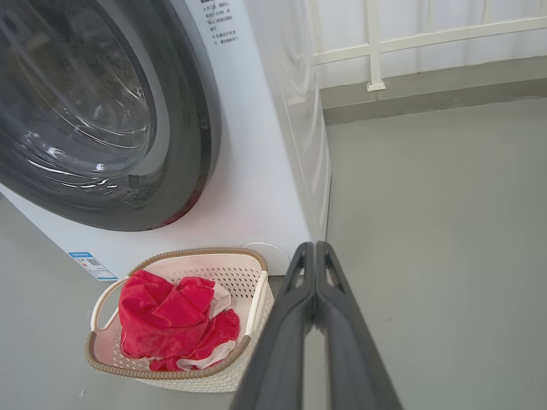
Input: distance between the spot at column 506, row 74 and the spot at column 89, row 49? Report lengths in cm. Reply in plain English.
Output: About 128.9cm apart.
Input: Tell me the distance from the viewpoint to the spot at column 541, row 190. Report lengths in cm. Reply in plain English.
Output: The depth is 58.8cm.
Input: camera-to-spot at column 89, row 294 minus camera-to-spot at column 165, row 93? Report lengths in cm. Reply in plain English.
Output: It's 44.6cm farther away.
Input: Let me know the depth of the spot at column 1, row 249. Report lengths in cm. Reply in plain English.
Output: Close to 117.4cm.
